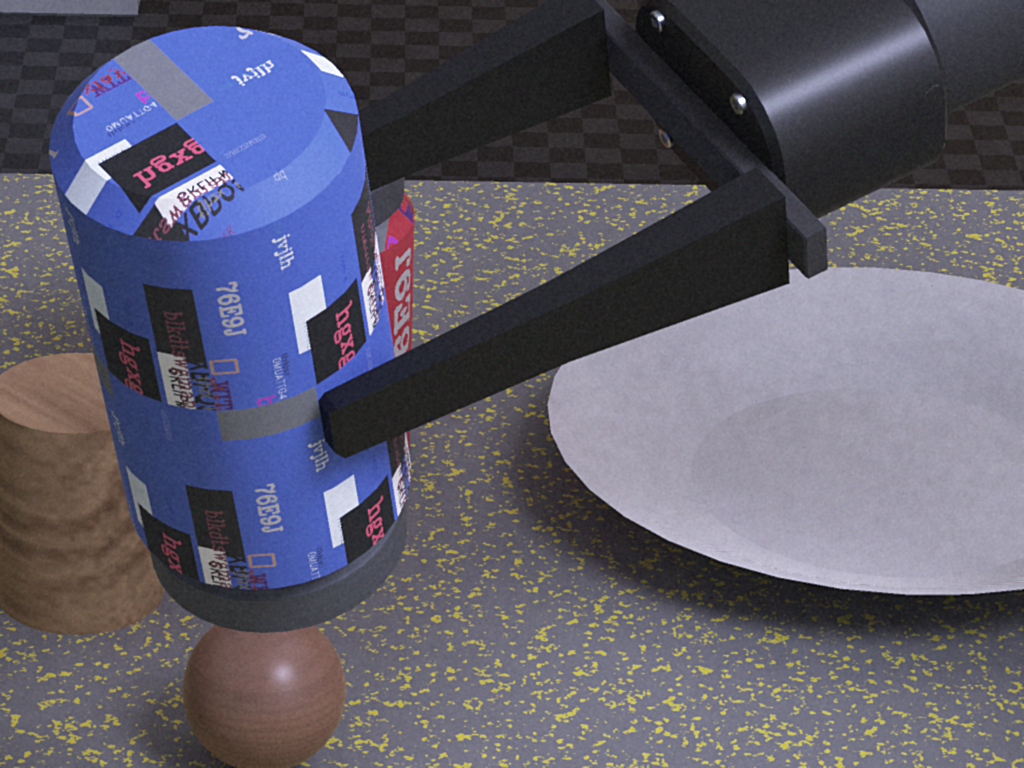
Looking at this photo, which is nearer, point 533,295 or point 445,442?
point 533,295

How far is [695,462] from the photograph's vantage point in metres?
1.224

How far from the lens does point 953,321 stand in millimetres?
1284

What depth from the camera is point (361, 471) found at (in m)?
0.897

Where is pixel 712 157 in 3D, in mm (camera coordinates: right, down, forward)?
(45, -51, 921)

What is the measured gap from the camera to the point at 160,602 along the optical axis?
1.152 m

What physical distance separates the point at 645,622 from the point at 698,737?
60 millimetres

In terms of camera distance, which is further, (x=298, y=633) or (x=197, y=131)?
(x=298, y=633)

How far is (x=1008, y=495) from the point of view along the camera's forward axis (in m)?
1.212

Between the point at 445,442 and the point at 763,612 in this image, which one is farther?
the point at 445,442

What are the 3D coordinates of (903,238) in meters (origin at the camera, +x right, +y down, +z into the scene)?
(0.131, -0.049, 1.374)

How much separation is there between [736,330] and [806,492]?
8.4cm

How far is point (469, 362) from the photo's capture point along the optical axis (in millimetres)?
880

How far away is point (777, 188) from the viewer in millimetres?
906

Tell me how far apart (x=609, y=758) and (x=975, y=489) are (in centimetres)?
18.2

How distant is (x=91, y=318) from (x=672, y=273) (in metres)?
0.127

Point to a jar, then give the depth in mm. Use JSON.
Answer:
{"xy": [234, 319], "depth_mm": 847}

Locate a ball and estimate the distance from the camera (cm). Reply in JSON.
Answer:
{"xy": [263, 695], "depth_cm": 105.1}

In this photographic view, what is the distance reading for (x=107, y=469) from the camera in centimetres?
111.3
